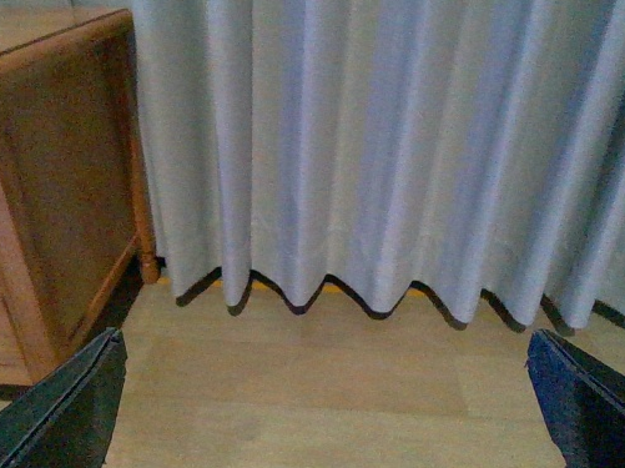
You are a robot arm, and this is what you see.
> Range to the spot at column 586, row 96?
It's roughly 71.7 cm from the lens.
> What's the z-distance of the spot at column 207, row 181 from the camera?
Maybe 86.9 cm.
> Camera-to-spot at column 257, row 280 range?
Depth: 100.6 cm.
> Which of these two is further from the camera: the spot at column 275, row 426, the spot at column 86, row 370?
It's the spot at column 275, row 426.
> Is the spot at column 26, row 300 or the spot at column 319, row 175 the nearer one?
Closer: the spot at column 26, row 300
> need distance the spot at column 319, row 175 to the spot at column 275, row 426
Close to 38.5 cm.
